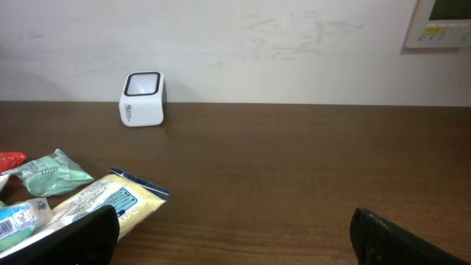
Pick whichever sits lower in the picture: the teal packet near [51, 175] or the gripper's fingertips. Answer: The gripper's fingertips are lower in the picture.
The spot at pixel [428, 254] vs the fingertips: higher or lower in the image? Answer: In the image, the spot at pixel [428, 254] appears lower than the fingertips.
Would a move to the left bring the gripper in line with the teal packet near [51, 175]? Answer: yes
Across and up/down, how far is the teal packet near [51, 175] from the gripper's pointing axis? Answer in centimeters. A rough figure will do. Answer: It's 26cm to the left and 13cm down in the gripper's frame.
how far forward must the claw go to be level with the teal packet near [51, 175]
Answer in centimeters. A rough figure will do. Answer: Still 21cm.
